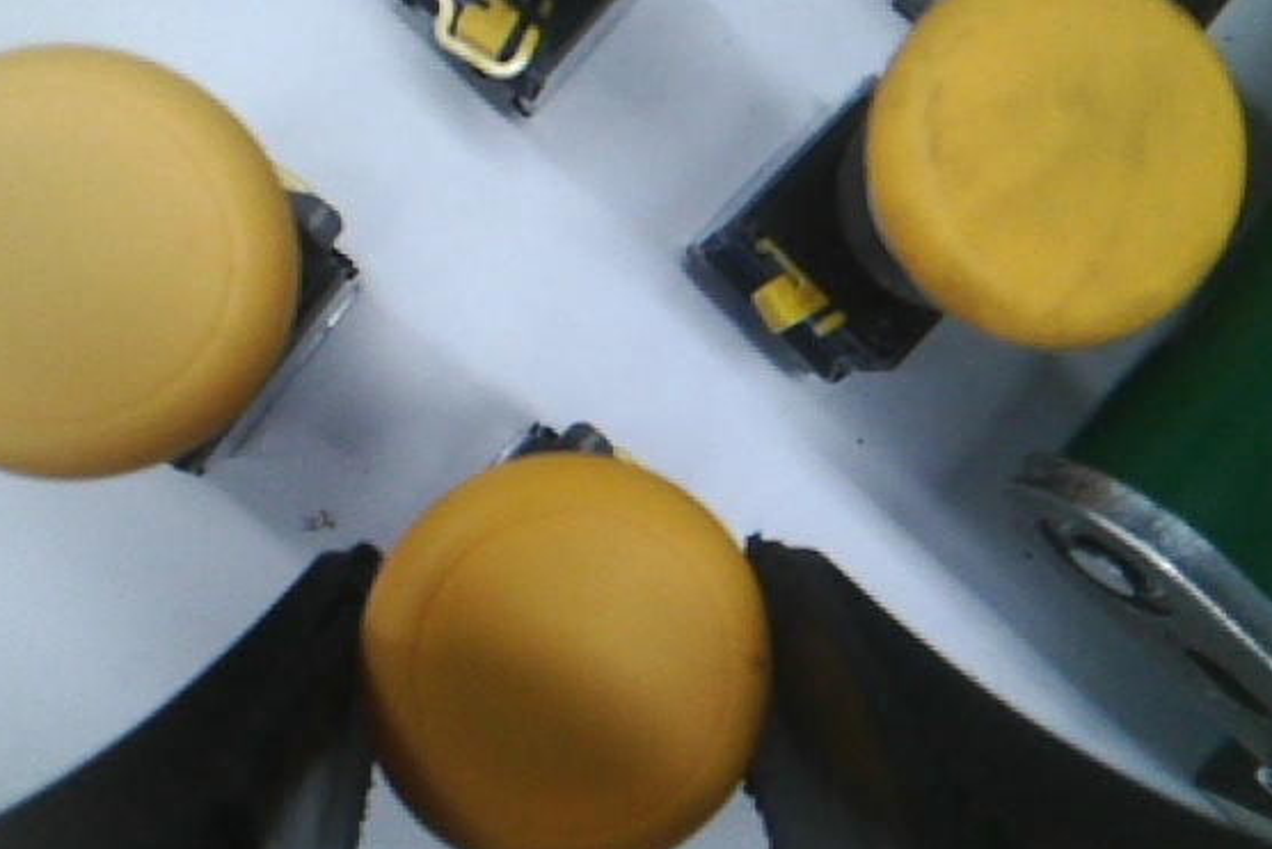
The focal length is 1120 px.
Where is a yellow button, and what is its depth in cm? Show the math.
Pixel: (72, 252)
Opposite edges: (69, 46), (69, 474)
Size in pixels = 474 - 46 = 428 px
Real size ≈ 3.7 cm
Depth = focal length · real size / size in pixels = 1120 · 3.7 / 428 = 9.7 cm
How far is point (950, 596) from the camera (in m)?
0.18
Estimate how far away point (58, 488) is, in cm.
16.8
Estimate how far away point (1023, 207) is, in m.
0.11
